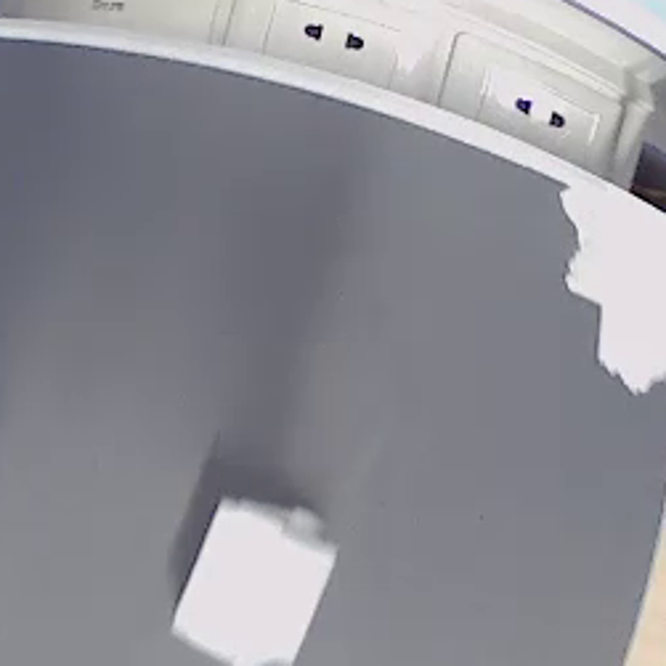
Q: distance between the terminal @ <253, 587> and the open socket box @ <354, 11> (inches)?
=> 8.7 in
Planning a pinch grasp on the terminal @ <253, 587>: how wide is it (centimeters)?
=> 2.5 cm
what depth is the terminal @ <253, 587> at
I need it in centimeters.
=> 13.7 cm
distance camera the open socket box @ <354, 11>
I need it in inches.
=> 9.8 in
